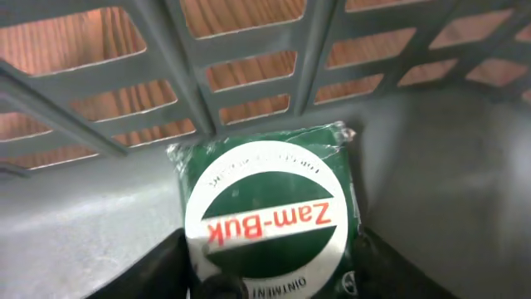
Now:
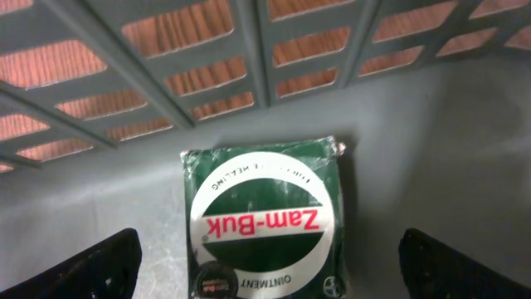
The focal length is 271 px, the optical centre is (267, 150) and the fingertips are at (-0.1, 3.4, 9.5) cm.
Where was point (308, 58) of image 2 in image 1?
[252, 83]
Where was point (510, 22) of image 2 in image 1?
[471, 53]
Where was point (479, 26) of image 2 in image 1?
[440, 56]
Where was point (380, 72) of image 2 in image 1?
[337, 100]
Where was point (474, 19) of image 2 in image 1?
[435, 49]
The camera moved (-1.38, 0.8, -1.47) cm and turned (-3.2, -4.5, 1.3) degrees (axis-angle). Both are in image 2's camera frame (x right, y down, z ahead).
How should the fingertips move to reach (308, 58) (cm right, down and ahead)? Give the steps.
Same point in image 1: (252, 83)
Lens distortion: small
Without the rotation = (252, 83) rotated by (3.2, 4.5, -1.3) degrees = (272, 67)
Disparity in x = 272 - 308 = -36 px
Pixels from centre = 272 - 267 = 5 px
Depth = (focal length × move right - pixels from centre × move ahead) / disparity = (271 × (-1.38) - 5 × (-1.47)) / (-36) = (-373.98 - (-7.35)) / (-36) = -366.63 / (-36) = 10.2 cm
Right of the camera = (x - centre x) × depth / focal length = (308 - 267) × 10.2 / 271 = 1.5 cm
Down from the camera = (y - centre y) × depth / focal length = (58 - 150) × 10.2 / 271 = -3.5 cm
Offset = (right, down, depth) - fingertips = (1.5, -3.5, 10.2) - (-0.1, 3.4, 9.5) = (1.6, -6.9, 0.7) cm
Would closing now pinch that exact spot? no
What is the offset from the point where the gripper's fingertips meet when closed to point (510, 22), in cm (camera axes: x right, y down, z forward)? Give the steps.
Same point in image 1: (471, 53)
Lens distortion: small
Without the rotation = (471, 53) rotated by (3.2, 4.5, -1.3) degrees = (509, 23)
Disparity in x = 509 - 510 = -1 px, too small to triangulate
Estimated depth ≈ 10.8 cm
Right of the camera ≈ 9.8 cm
Down from the camera ≈ -5.2 cm
Offset = (right, down, depth) - fingertips = (9.8, -5.2, 10.8) - (-0.1, 3.4, 9.5) = (9.9, -8.6, 1.3) cm
Would closing now pinch that exact spot? no
